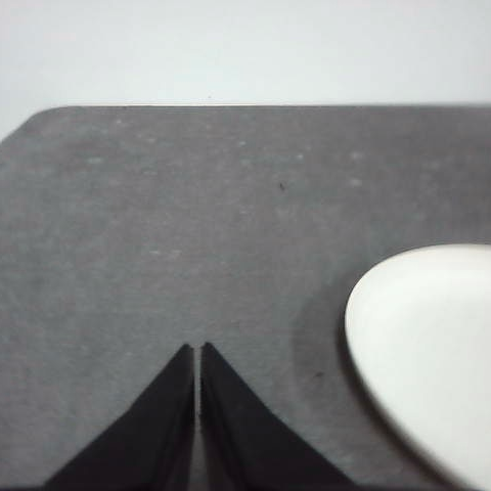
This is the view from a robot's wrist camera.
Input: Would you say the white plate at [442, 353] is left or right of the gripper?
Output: right
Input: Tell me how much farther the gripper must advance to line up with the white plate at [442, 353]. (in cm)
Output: 13.5 cm
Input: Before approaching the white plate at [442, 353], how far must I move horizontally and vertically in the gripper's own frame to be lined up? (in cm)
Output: right by 14.5 cm / down by 8.7 cm
